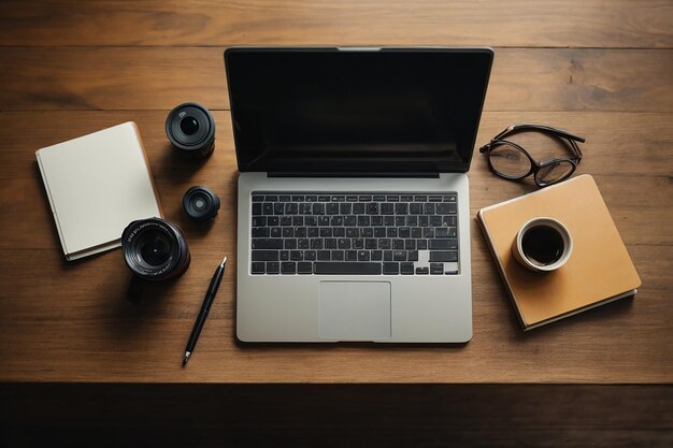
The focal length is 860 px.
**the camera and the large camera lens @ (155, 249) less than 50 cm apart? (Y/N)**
N.

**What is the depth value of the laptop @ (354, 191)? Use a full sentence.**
The distance between the lens and the laptop @ (354, 191) is 110.8 cm.

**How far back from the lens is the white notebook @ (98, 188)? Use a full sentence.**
Seen from the camera, the white notebook @ (98, 188) lies at a depth of 112.3 cm.

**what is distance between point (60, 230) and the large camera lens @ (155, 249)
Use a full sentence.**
A straight line from point (60, 230) to the large camera lens @ (155, 249) would be 13.9 cm long.

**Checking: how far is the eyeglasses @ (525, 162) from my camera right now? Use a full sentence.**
Relative to the camera, the eyeglasses @ (525, 162) sits at a depth of 115.1 cm.

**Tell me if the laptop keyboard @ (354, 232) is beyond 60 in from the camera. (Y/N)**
N.

